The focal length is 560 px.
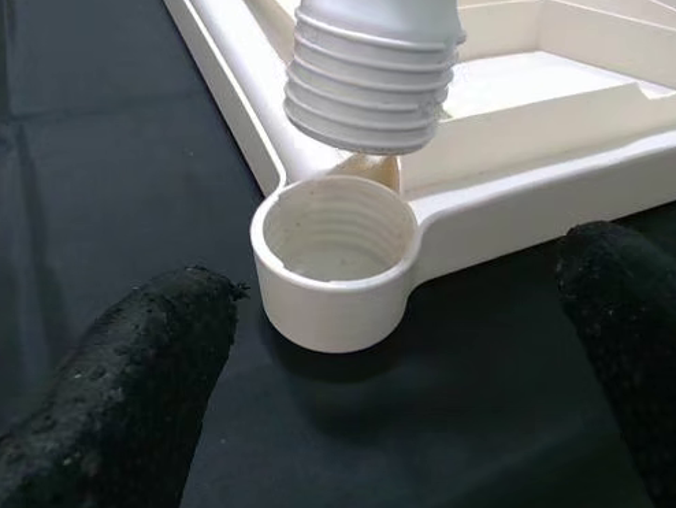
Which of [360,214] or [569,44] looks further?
[569,44]

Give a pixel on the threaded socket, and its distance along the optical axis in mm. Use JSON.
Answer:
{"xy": [333, 237], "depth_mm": 204}

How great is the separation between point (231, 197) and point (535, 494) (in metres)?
0.165

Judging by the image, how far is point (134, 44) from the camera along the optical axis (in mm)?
356

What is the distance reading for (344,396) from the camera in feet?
0.598

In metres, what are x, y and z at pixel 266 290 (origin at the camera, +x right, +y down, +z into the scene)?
(-0.023, 0.012, 0.186)

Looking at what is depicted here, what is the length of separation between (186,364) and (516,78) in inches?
12.65

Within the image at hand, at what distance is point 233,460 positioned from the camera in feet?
0.546

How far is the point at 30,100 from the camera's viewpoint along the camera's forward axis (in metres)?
0.305

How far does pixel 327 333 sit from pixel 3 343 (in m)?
0.107

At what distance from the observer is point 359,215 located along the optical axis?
0.198 m

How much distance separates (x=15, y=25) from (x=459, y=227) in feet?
1.122

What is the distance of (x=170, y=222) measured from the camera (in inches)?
9.31

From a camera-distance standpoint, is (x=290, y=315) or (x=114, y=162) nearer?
(x=290, y=315)

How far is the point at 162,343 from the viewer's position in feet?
0.241

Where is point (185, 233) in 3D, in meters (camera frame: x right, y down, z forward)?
(-0.062, -0.008, 0.232)

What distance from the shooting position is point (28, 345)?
0.190 metres
